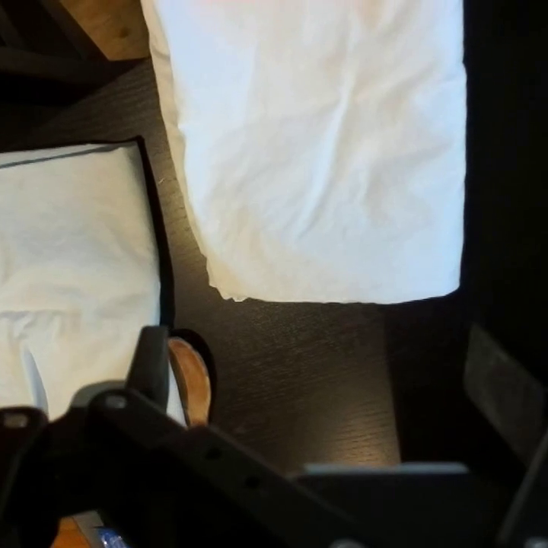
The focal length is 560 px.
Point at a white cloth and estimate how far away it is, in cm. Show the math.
Pixel: (326, 160)
Edge pixels: (170, 152), (465, 152)
Apparent size = 465 - 170 = 295 px
Real size: about 18.4 cm
Distance = focal length * real size / apparent size = 560 * 18.4 / 295 = 34.9 cm
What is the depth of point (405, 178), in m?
0.344
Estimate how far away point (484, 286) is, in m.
0.397
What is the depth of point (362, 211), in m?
0.350
